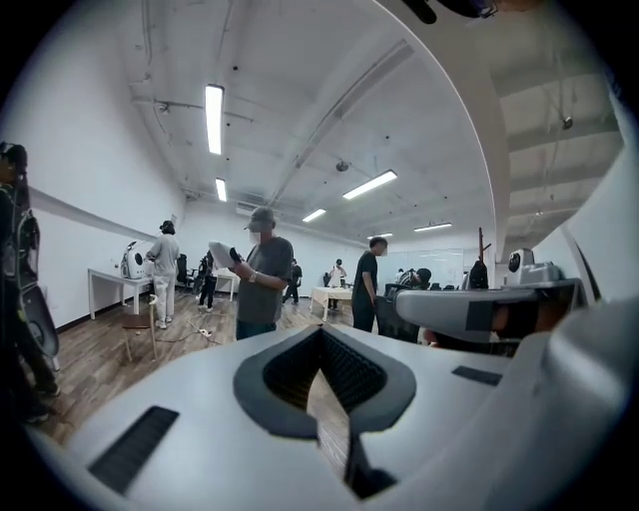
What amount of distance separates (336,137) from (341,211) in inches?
126.90

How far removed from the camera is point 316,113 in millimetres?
1701

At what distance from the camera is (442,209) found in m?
4.16

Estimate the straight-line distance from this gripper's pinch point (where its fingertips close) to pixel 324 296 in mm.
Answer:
3611

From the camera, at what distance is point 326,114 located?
5.522 ft

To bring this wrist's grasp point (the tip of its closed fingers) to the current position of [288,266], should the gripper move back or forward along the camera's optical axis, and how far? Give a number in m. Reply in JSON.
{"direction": "forward", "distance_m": 0.940}

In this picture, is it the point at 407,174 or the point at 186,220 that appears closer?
the point at 407,174

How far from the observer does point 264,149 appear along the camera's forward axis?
8.021 feet

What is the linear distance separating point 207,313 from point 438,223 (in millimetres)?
7663

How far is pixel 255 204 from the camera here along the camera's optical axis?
168.35 inches

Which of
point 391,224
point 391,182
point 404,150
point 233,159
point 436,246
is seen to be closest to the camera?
point 404,150

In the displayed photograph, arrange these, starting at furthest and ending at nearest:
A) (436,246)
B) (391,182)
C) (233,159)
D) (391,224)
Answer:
1. (391,224)
2. (436,246)
3. (391,182)
4. (233,159)

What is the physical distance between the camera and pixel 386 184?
11.329 ft

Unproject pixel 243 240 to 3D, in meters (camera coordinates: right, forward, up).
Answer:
(-2.479, 4.590, 0.352)

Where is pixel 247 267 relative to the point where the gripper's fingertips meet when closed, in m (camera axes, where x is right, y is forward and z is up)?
(-0.452, 0.762, -0.054)

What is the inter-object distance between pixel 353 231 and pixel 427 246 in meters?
3.15

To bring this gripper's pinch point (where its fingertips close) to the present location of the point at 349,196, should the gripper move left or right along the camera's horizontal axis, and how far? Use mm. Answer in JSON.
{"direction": "right", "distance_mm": 622}

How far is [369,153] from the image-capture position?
8.226ft

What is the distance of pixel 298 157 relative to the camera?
265.4 centimetres

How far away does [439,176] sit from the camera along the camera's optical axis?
271.0 centimetres

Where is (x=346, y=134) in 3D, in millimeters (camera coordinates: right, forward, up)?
(477, 2131, 1975)

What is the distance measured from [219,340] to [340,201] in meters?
4.62

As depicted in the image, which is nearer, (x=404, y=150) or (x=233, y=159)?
(x=404, y=150)

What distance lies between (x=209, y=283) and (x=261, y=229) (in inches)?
111.00

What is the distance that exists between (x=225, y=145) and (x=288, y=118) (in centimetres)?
137.6

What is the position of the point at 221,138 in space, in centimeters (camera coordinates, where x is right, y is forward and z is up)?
(-132.9, 153.2, 153.8)

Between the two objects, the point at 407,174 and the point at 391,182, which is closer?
the point at 407,174
